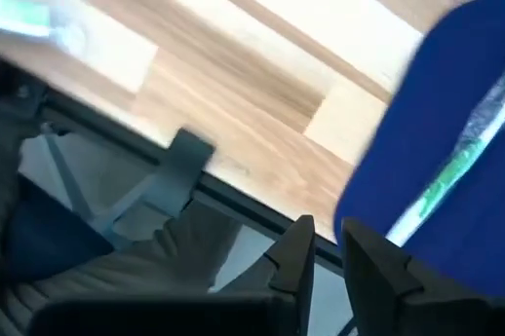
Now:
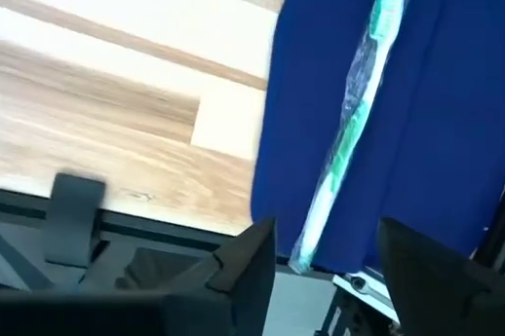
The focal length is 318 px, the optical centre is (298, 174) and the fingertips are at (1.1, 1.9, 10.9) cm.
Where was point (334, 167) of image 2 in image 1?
[429, 193]
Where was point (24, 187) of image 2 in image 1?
[150, 132]
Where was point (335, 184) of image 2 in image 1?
[426, 209]
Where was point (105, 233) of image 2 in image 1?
[198, 192]
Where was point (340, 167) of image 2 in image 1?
[437, 194]
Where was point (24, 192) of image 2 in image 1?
[148, 136]
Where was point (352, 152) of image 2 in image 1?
[453, 184]
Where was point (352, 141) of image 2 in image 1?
[457, 174]
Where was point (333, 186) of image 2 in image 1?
[424, 211]
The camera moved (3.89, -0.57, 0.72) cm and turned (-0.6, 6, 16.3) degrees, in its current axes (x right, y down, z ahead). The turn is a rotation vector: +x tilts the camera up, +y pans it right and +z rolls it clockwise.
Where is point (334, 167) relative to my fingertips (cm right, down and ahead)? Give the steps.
Match in image 1: (429, 193)
Lens distortion: small
Corrected for the turn = (429, 193) rotated by (0.6, -6, -16.3) degrees = (392, 158)
Shift in x = 392 − 334 = 58 px
Pixels from centre = 392 − 298 = 94 px
Depth = (focal length × move right − pixels from centre × move ahead) / shift = (318 × 3.89 − 94 × 0.72) / 58 = (1237.02 − 67.68) / 58 = 1169.34 / 58 = 20.2 cm
Right of the camera = (x − centre x) × depth / focal length = (334 − 298) × 20.2 / 318 = 2.3 cm
Down from the camera = (y − centre y) × depth / focal length = (167 − 174) × 20.2 / 318 = -0.4 cm
Offset = (right, down, depth) − fingertips = (2.3, -0.4, 20.2) − (1.1, 1.9, 10.9) = (1.2, -2.3, 9.3) cm
Would closing now pinch that exact spot? no
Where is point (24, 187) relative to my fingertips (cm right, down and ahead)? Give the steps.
Match in image 1: (150, 132)
Lens distortion: small
Corrected for the turn = (150, 132) rotated by (0.6, -6, -16.3) degrees = (101, 177)
Shift in x = 101 − 24 = 77 px
Pixels from centre = 101 − 298 = -197 px
Depth = (focal length × move right − pixels from centre × move ahead) / shift = (318 × 3.89 − (-197) × 0.72) / 77 = (1237.02 − (-141.84)) / 77 = 1378.86 / 77 = 17.9 cm
Right of the camera ≈ -15.6 cm
Down from the camera ≈ 0.7 cm
Offset = (right, down, depth) − fingertips = (-15.6, 0.7, 17.9) − (1.1, 1.9, 10.9) = (-16.7, -1.2, 7.0) cm
Would closing now pinch that exact spot? no
